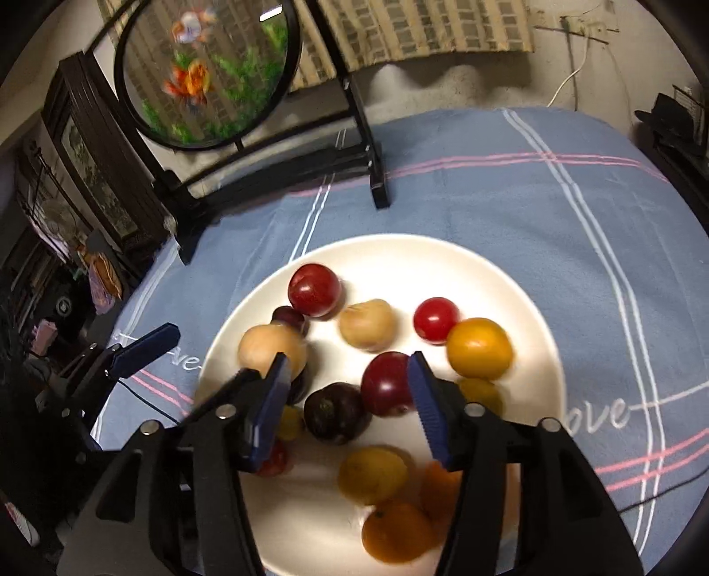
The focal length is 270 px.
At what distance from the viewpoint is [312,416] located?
0.154 meters

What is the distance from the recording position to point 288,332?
172 mm

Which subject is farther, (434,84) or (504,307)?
(434,84)

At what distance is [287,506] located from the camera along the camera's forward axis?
13.7 cm

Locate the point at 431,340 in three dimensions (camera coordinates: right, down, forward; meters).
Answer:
(0.050, 0.031, 0.163)

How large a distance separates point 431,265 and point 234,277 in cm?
22.7

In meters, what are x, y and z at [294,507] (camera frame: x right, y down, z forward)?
(-0.038, 0.145, 0.136)

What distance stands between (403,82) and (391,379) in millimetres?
935

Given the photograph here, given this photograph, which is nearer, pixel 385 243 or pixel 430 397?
pixel 430 397

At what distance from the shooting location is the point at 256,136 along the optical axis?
946mm

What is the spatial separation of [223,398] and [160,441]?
0.038m

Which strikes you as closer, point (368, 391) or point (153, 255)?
point (368, 391)

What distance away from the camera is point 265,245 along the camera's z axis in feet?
1.070

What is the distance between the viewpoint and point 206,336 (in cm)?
26.2

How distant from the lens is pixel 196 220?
42.1 cm

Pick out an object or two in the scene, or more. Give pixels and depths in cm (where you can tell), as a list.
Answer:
- blurred tan fruit (270, 350)
- white plate (398, 257): 20.8 cm

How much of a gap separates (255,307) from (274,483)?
0.145m

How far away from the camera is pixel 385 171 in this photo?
13.32 inches
